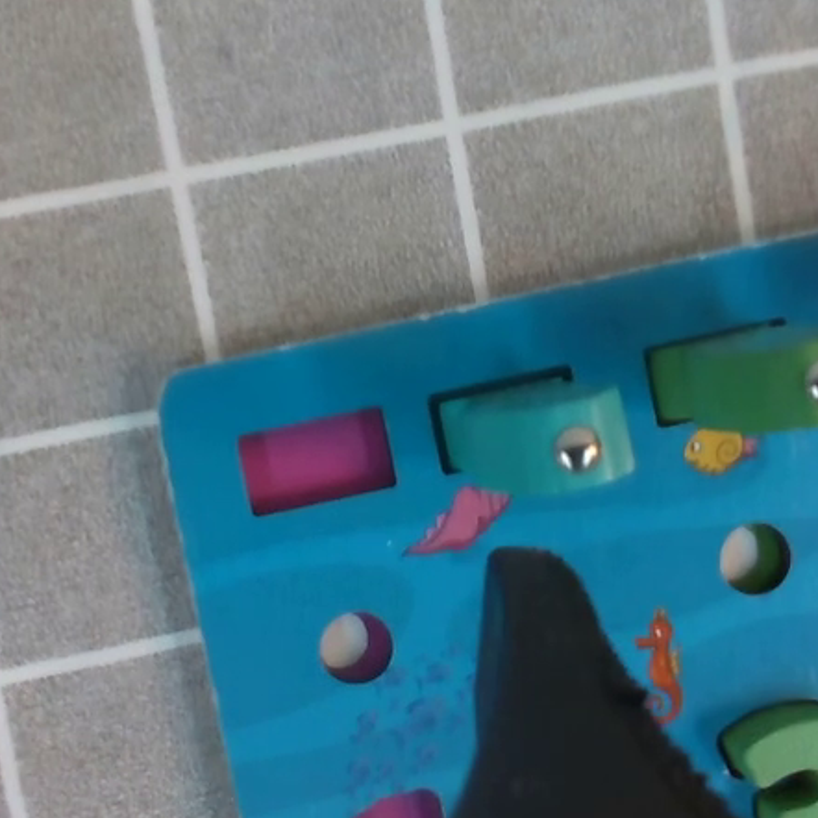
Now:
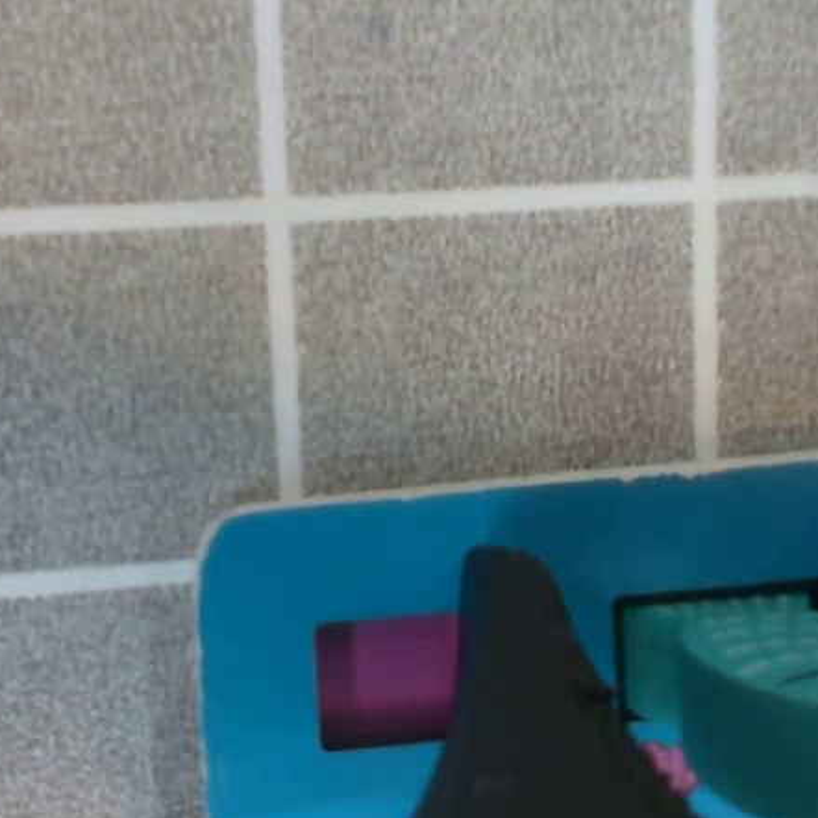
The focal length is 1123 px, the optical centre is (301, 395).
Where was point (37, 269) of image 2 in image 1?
[31, 235]
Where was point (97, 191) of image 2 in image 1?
[62, 181]
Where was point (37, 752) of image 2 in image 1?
[77, 545]
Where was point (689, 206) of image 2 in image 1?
[444, 137]
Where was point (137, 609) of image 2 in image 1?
[126, 445]
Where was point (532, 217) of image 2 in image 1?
[343, 158]
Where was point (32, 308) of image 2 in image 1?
[31, 260]
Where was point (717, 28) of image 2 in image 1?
[444, 20]
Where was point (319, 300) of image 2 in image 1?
[213, 231]
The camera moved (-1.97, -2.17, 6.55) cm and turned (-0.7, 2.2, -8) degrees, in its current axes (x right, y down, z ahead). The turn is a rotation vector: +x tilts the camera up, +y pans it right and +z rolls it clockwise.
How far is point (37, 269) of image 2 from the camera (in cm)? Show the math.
Same point in image 1: (31, 235)
Lens distortion: small
With the camera's turn undone = (31, 235) rotated by (0.7, -2.2, 8) degrees = (11, 180)
Parallax in y = 180 − 269 = -89 px
Pixels from centre = 180 − 395 = -215 px
Depth = (focal length × move down − pixels from centre × move ahead) ÷ parallax = (1123 × (-2.17) − (-215) × 6.55) ÷ (-89) = (-2436.91 − (-1408.25)) ÷ (-89) = -1028.66 ÷ (-89) = 11.6 cm
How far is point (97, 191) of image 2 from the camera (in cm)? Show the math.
Same point in image 1: (62, 181)
Lens distortion: small
With the camera's turn undone = (62, 181) rotated by (0.7, -2.2, 8) degrees = (50, 130)
Parallax in y = 130 − 191 = -61 px
Pixels from centre = 130 − 395 = -265 px
Depth = (focal length × move down − pixels from centre × move ahead) ÷ parallax = (1123 × (-2.17) − (-265) × 6.55) ÷ (-61) = (-2436.91 − (-1735.75)) ÷ (-61) = -701.16 ÷ (-61) = 11.5 cm
